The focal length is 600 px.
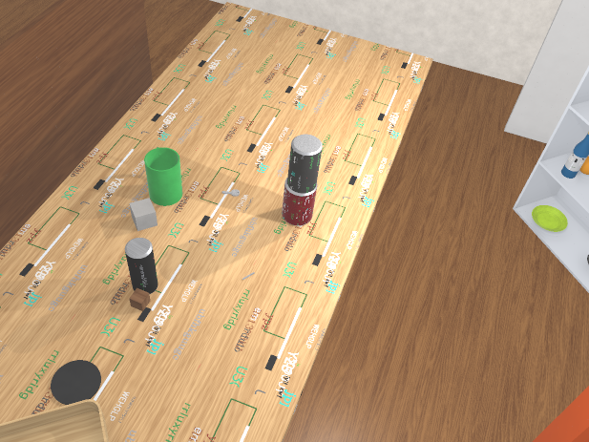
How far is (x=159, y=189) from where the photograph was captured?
54.93 inches

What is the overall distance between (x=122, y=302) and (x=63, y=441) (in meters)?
0.301

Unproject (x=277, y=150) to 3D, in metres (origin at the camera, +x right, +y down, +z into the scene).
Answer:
(-0.045, -0.186, 1.599)

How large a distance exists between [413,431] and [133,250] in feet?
4.315

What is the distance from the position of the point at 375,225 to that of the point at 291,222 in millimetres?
1293

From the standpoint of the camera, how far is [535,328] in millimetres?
2373

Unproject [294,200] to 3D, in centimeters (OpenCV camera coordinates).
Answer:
(0.0, -4.5, 136.5)

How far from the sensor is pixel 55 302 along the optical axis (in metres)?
1.238

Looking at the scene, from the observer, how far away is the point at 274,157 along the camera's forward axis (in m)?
1.581

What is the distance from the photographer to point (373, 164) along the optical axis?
5.231ft

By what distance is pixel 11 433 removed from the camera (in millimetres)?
1049

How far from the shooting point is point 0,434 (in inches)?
40.87

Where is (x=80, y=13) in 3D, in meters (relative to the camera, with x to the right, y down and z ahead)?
(-0.659, -0.639, 1.879)

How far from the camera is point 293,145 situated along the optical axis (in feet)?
4.166

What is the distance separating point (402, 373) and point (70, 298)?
133.8cm

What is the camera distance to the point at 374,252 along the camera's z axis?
8.403 feet
